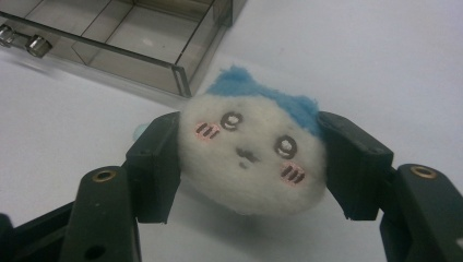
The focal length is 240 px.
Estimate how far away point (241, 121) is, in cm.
7.3
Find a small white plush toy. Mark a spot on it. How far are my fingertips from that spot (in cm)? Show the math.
Where the fingertips would meet: pixel (249, 149), depth ≈ 11.2 cm
Small white plush toy: pixel (251, 147), depth ≈ 7.0 cm
Ahead = object depth − fingertip depth = 7.0 − 11.2 = -4.2 cm
Right of the fingertips ≈ -0.3 cm
Down from the fingertips ≈ -0.3 cm
Distance = √(ahead² + right² + down²) = √((-4.2)² + (-0.3)² + (-0.3)²) = 4.2 cm
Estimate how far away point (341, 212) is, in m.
0.122
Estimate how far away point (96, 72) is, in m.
0.160
